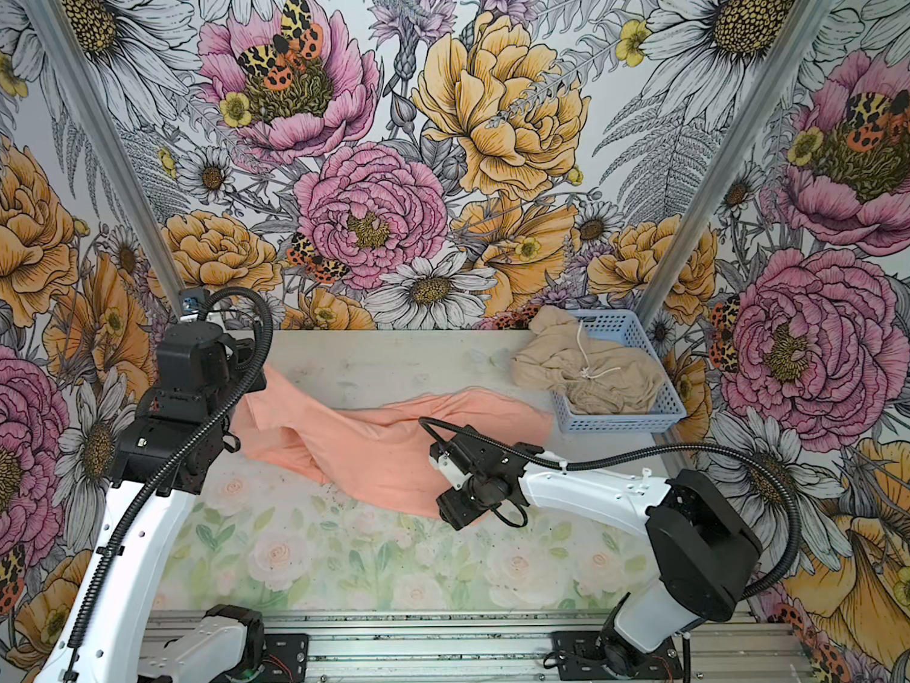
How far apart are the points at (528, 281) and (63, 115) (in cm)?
99.2
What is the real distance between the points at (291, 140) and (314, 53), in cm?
15.6
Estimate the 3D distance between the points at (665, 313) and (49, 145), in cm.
132.6
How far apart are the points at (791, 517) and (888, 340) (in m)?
0.38
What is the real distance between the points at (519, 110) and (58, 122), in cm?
80.1
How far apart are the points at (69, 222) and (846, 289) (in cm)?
125.5
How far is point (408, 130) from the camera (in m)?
0.88
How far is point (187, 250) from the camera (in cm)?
107.4
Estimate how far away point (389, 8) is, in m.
0.74
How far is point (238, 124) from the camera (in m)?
0.87
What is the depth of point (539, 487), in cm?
60.0
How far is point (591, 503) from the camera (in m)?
0.54
